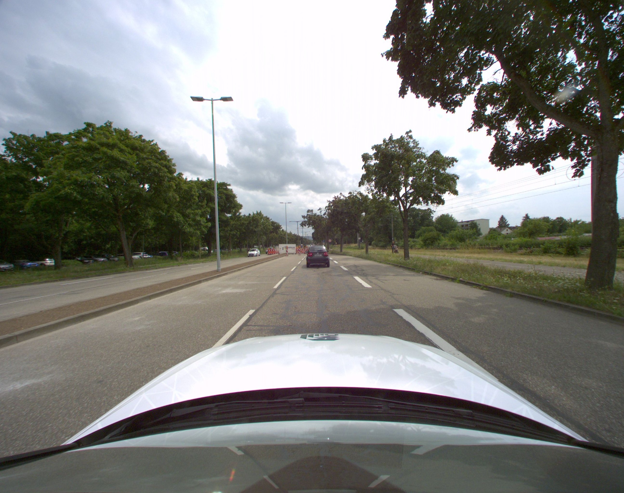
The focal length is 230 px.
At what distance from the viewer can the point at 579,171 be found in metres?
7.37

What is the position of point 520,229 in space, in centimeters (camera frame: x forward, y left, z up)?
(4477, -3919, 295)

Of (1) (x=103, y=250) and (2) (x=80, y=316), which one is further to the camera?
(1) (x=103, y=250)

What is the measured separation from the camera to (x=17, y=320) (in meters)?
4.78

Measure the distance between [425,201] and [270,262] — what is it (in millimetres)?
15093

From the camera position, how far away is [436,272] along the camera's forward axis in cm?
1146

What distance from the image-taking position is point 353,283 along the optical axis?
9254 millimetres

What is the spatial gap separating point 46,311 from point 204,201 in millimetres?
39916

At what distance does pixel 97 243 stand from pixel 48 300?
4756 cm

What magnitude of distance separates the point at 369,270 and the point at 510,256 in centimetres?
1295

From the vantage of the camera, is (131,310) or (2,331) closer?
(2,331)

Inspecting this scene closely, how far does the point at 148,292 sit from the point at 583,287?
12.2 meters

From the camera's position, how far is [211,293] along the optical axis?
786 centimetres

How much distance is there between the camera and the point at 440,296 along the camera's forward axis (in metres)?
6.83

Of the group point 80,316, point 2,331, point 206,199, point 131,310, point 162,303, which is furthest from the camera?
point 206,199

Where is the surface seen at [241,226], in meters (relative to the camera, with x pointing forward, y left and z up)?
(41.47, 13.39, 3.25)

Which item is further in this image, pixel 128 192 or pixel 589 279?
pixel 128 192

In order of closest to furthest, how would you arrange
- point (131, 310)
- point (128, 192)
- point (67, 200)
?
1. point (131, 310)
2. point (67, 200)
3. point (128, 192)

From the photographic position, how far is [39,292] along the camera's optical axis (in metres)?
10.0

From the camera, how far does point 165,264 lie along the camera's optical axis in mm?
25082

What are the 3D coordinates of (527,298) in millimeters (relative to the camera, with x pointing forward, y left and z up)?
(6281, -5667, -1406)

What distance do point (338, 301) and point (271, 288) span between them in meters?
3.01

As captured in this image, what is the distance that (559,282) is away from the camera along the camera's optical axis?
7.21 meters
